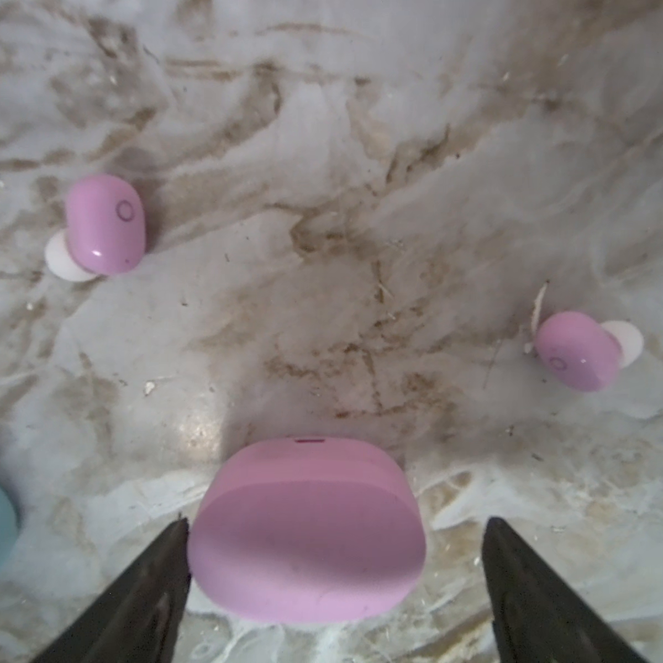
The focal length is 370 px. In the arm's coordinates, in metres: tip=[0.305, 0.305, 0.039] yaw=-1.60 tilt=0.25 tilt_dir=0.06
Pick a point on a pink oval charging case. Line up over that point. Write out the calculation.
Pink oval charging case: pixel (306, 544)
Going straight down, the gripper lands at: (332, 540)
Offset right in the image ≈ -0.006 m
Offset up in the image ≈ 0.003 m
Image right, in the arm's axes = (cos(yaw), sin(yaw)) = (cos(-1.60), sin(-1.60)) = (-0.029, -1.000)
Image up, in the arm's axes = (-sin(yaw), cos(yaw)) = (1.000, -0.029)
Move = offset right × image right + offset up × image up = -0.006 × (-0.029, -1.000) + 0.003 × (1.000, -0.029) = (0.003, 0.006) m
Goal = tip + move = (0.305, 0.305) + (0.003, 0.006) = (0.308, 0.311) m
Length of the move = √(0.003² + 0.006²) = 0.007 m
Lined up to begin with (within 0.02 m)? 0.007 < 0.02, so yes
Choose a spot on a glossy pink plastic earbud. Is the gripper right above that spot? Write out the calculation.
Glossy pink plastic earbud: pixel (100, 245)
Going straight down, the gripper lands at: (332, 540)
Offset right in the image ≈ -0.053 m
Offset up in the image ≈ 0.068 m
Image right, in the arm's axes = (cos(yaw), sin(yaw)) = (cos(-1.60), sin(-1.60)) = (-0.029, -1.000)
Image up, in the arm's axes = (-sin(yaw), cos(yaw)) = (1.000, -0.029)
Move = offset right × image right + offset up × image up = -0.053 × (-0.029, -1.000) + 0.068 × (1.000, -0.029) = (0.070, 0.051) m
Goal = tip + move = (0.305, 0.305) + (0.070, 0.051) = (0.375, 0.356) m
Length of the move = √(0.070² + 0.051²) = 0.087 m
Lined up (within 0.02 m)? 0.087 ≥ 0.02, so no
